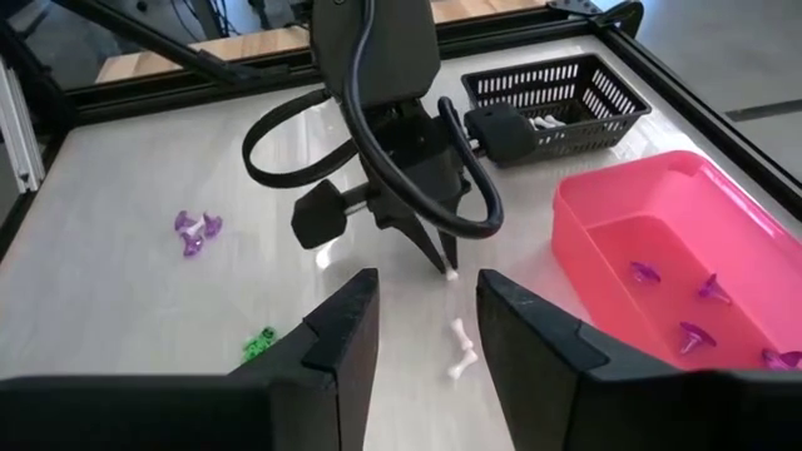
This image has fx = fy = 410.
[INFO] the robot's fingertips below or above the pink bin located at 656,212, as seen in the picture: Below
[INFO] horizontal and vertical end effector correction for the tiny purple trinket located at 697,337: Right: 20 centimetres, then down: 12 centimetres
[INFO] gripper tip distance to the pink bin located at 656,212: 33 centimetres
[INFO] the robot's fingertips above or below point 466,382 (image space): Above
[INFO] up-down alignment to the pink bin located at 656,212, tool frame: Down: 6 centimetres
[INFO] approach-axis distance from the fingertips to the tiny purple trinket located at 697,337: 15 centimetres
